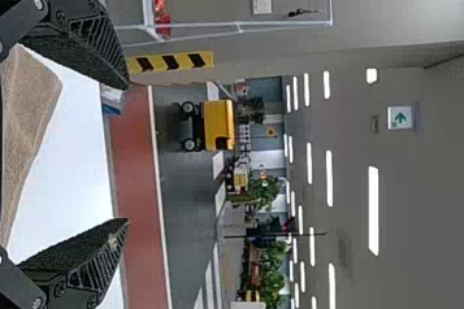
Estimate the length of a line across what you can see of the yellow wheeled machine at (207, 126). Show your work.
Actual size ≈ 69.5 cm
Edge pixels: (207, 101), (207, 149)
Size in the image = 149 − 101 = 48 px
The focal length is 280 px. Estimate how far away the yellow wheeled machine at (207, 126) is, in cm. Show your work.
Depth = focal length × actual size ÷ size in the image = 280 × 69.5 ÷ 48 = 405.4 cm
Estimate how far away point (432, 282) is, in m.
2.733
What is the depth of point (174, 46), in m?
1.963
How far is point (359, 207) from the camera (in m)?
4.645
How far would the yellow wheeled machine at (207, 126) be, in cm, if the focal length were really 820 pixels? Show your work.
Depth = focal length × actual size ÷ size in the image = 820 × 69.5 ÷ 48 = 1187.3 cm
